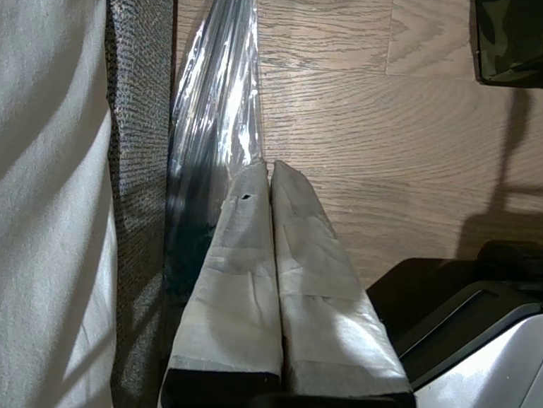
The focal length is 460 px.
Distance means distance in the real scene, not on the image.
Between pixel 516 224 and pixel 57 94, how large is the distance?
24.86 inches

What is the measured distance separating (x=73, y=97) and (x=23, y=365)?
4.46 inches

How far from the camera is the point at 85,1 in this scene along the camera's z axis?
207mm

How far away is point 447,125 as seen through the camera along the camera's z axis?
2.019 feet

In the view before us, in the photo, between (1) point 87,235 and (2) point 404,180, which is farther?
(2) point 404,180

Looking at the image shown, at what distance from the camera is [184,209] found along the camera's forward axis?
21.50 inches

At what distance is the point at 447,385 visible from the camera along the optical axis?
1.454ft

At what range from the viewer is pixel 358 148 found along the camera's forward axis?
0.617 metres

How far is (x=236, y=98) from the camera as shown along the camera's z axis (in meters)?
0.555

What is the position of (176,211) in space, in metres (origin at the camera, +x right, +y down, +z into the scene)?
(-0.115, 0.009, 0.546)

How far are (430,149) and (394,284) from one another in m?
0.189

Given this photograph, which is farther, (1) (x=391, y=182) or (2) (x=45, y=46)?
(1) (x=391, y=182)

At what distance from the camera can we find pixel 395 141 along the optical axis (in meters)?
0.617

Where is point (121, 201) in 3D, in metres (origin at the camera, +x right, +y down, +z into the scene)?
(-0.097, -0.001, 0.289)

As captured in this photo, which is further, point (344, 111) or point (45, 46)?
point (344, 111)

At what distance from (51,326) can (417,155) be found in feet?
1.736

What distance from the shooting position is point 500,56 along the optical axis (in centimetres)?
56.8
